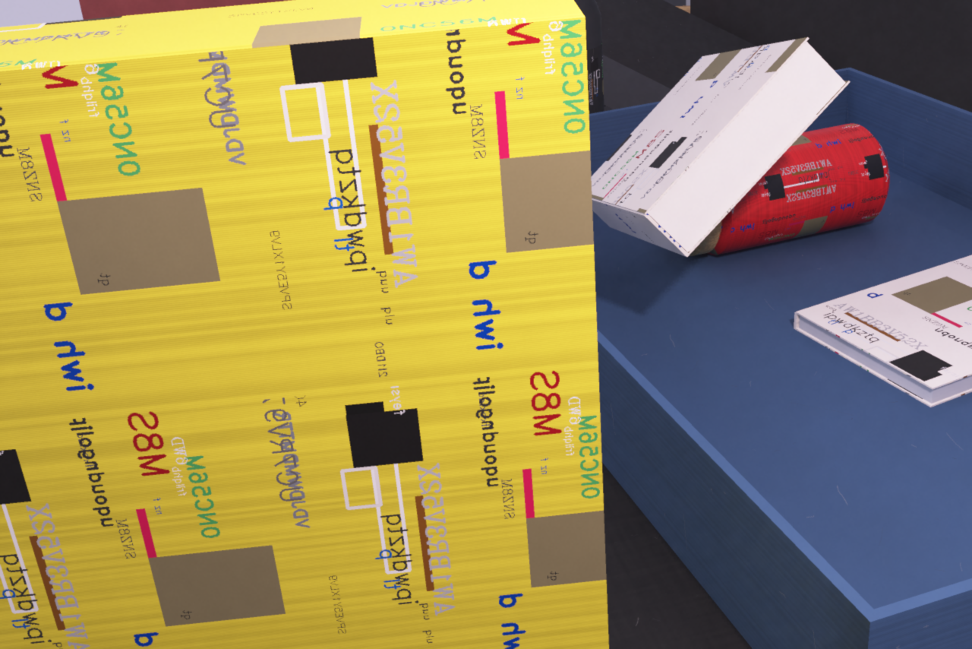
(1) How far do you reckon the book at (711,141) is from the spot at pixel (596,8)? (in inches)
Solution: 14.4
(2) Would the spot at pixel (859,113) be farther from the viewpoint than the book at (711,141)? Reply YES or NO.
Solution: YES
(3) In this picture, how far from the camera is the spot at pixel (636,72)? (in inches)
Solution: 51.0
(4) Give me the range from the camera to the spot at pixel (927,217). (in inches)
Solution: 35.4
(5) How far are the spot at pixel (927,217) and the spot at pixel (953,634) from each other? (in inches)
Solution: 21.2
